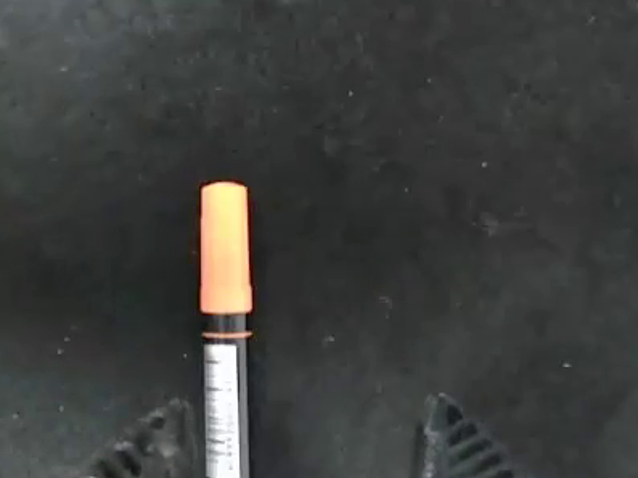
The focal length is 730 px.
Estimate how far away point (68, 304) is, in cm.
15.4
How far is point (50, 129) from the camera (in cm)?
15.1
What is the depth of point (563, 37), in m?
0.160
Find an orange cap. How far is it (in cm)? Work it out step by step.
Location: (225, 293)
Edge pixels: (225, 182), (225, 313)
Size in pixels = 313 - 182 = 131 px
True size: about 2.6 cm
Distance from the camera = focal length * true size / size in pixels = 730 * 2.6 / 131 = 14.5 cm
